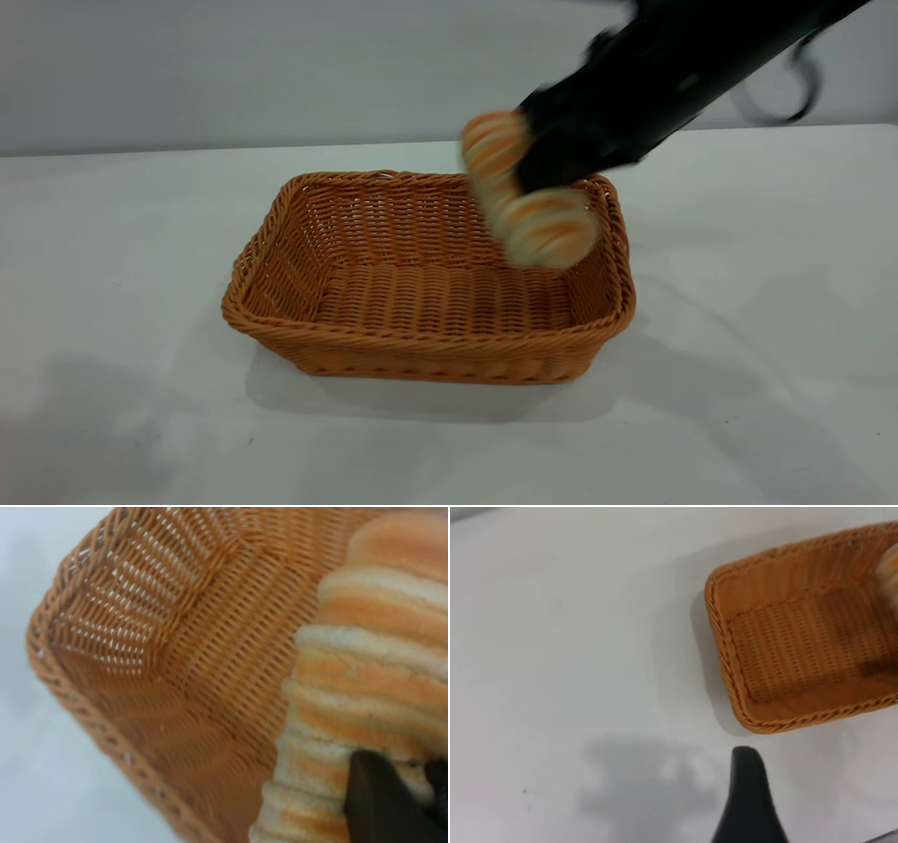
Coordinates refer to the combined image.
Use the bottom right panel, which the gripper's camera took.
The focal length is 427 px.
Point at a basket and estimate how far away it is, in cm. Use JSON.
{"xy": [801, 647], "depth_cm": 56.2}
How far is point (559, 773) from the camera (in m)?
0.541
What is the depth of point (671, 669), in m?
0.569
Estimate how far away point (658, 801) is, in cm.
54.4
